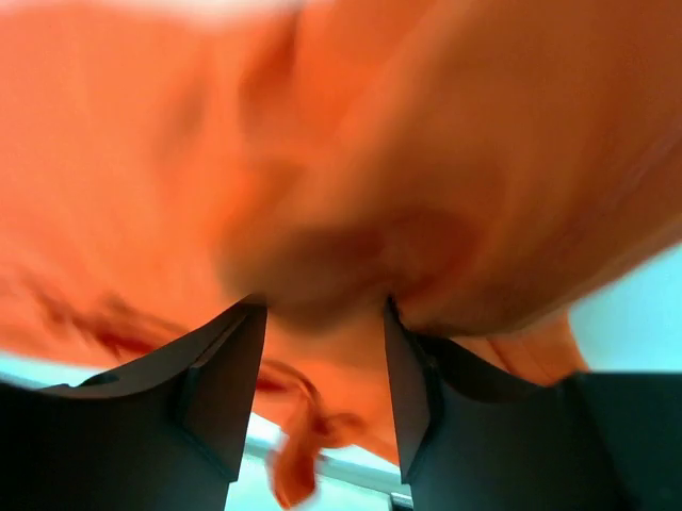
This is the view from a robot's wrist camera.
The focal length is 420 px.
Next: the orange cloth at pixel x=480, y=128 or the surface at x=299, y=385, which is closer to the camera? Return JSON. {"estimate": "orange cloth at pixel x=480, y=128"}
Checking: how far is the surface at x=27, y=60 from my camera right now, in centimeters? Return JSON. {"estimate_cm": 11.6}
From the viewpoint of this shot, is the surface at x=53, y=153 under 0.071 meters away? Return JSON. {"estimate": false}
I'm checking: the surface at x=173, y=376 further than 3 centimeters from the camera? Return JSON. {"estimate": true}
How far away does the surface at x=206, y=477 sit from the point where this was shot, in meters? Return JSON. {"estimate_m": 0.086}
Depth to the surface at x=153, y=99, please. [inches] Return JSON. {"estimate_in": 4.5}
